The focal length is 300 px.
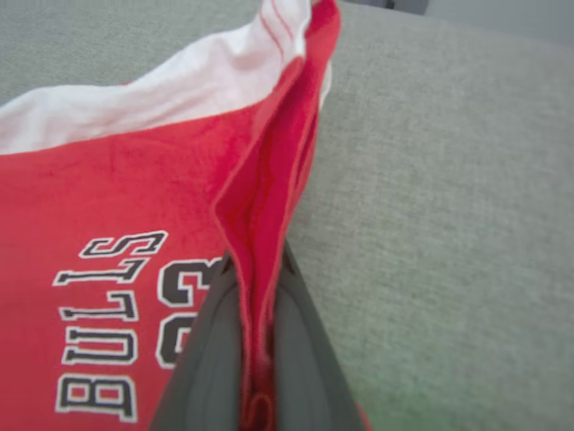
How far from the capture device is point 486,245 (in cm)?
10.5

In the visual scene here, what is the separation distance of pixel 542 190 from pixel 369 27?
0.114 meters

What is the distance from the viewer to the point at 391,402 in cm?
8.6

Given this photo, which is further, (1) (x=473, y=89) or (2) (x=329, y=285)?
(1) (x=473, y=89)

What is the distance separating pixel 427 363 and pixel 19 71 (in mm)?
225

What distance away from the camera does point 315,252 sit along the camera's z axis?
10.2 centimetres

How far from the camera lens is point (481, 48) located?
154 millimetres

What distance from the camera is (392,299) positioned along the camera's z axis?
0.319 ft

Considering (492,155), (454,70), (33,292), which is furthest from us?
(454,70)

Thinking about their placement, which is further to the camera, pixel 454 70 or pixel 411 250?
pixel 454 70

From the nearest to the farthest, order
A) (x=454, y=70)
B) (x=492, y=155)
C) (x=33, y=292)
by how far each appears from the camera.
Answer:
(x=33, y=292) → (x=492, y=155) → (x=454, y=70)

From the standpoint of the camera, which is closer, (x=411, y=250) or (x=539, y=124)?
(x=411, y=250)

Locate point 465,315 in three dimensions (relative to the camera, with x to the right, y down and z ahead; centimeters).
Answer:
(5.6, 3.1, 9.6)

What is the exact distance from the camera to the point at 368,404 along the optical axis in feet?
0.281

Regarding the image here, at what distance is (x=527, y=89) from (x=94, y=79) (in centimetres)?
20.7

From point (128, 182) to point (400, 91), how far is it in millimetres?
123

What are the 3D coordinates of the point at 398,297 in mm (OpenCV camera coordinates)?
(35, 26, 97)

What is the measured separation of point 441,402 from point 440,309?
26 mm

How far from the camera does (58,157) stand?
4.24 inches

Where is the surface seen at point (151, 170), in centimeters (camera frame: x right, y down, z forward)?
(-5.2, -1.7, 10.7)

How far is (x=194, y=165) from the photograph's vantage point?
0.109m

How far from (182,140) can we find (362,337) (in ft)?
0.313

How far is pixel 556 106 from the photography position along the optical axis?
13.5 cm
